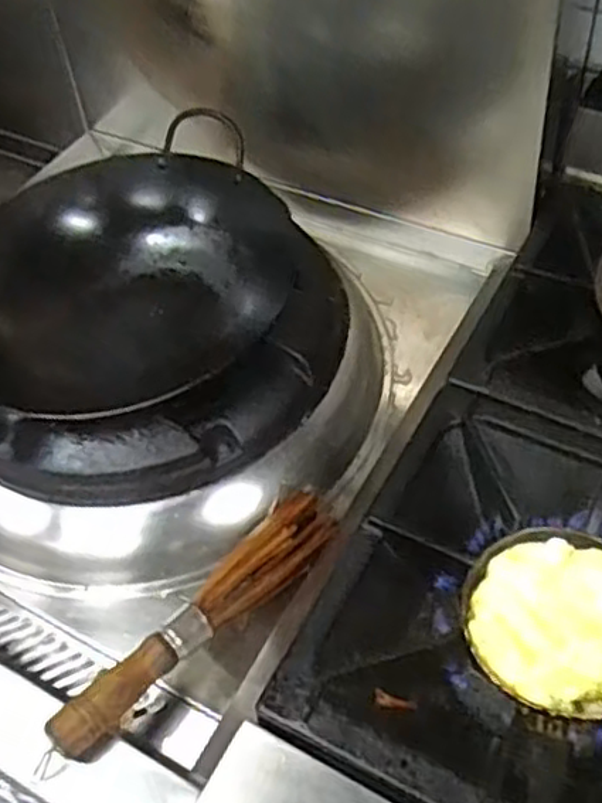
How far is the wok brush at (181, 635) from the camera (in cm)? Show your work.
Opposite edges: (43, 764), (323, 503)
Real size across the line of sight ≈ 29.3 cm
Size in the image = √((323 - 43)² + (764 - 503)²) = 383 px
Focal length ≈ 860 px
Distance from the camera = focal length × real size / size in the image = 860 × 29.3 / 383 = 65.8 cm
